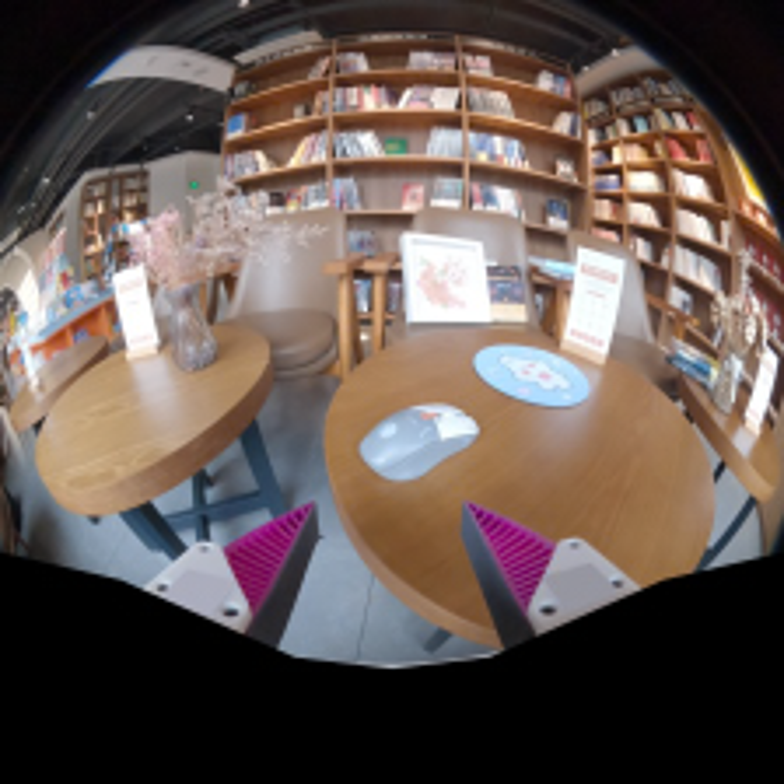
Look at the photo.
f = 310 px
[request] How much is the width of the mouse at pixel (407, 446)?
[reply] ~6.2 centimeters
